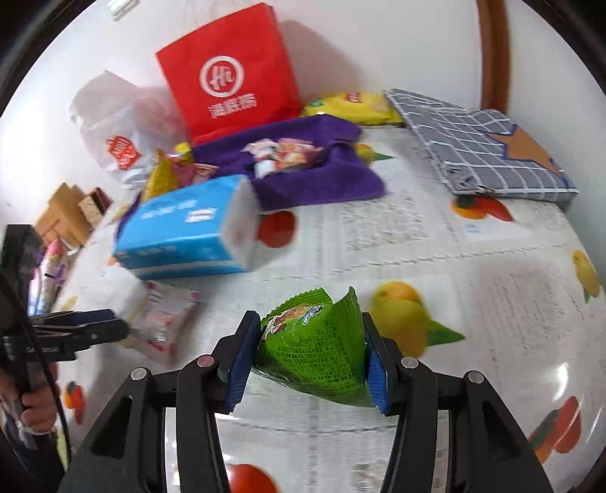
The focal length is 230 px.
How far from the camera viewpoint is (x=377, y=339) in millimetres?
89

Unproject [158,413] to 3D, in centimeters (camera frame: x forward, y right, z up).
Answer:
(5.5, -5.2, -5.4)

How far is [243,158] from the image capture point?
1.167ft

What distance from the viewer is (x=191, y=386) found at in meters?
0.06

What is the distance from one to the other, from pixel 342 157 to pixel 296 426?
0.25 meters

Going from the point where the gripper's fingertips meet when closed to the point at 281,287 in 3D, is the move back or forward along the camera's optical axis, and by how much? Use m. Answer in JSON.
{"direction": "forward", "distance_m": 0.059}

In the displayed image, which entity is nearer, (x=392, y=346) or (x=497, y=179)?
(x=392, y=346)

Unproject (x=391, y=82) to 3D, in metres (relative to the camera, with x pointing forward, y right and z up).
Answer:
(0.381, 0.181, 0.384)

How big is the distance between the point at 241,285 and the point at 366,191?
6.22 inches

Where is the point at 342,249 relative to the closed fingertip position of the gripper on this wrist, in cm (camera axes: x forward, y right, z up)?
(7.1, 2.9, 4.4)

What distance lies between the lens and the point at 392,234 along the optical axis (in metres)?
0.20

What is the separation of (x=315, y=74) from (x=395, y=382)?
1.753ft

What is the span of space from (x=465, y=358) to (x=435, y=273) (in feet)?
0.23

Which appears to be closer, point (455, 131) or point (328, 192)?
point (328, 192)

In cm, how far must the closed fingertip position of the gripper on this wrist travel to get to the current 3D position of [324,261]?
7.6

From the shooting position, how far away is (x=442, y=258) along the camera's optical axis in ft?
0.56

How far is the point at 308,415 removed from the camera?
0.12 m

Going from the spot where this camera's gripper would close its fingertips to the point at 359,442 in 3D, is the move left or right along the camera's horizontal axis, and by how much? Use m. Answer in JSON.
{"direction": "right", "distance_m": 0.029}

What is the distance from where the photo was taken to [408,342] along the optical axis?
0.452 feet

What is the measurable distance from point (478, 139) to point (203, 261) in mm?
411

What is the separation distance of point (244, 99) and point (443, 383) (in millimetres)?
454

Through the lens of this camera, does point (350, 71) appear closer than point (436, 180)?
No

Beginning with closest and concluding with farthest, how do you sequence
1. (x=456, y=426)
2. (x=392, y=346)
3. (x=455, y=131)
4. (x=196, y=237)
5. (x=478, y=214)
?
(x=456, y=426)
(x=392, y=346)
(x=196, y=237)
(x=478, y=214)
(x=455, y=131)

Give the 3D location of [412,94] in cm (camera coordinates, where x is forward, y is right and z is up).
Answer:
(37.5, 22.5, 35.3)

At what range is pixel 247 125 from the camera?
377 millimetres

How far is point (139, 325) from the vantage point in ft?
0.53

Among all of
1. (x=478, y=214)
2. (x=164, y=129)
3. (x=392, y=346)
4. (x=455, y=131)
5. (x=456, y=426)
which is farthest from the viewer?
(x=164, y=129)
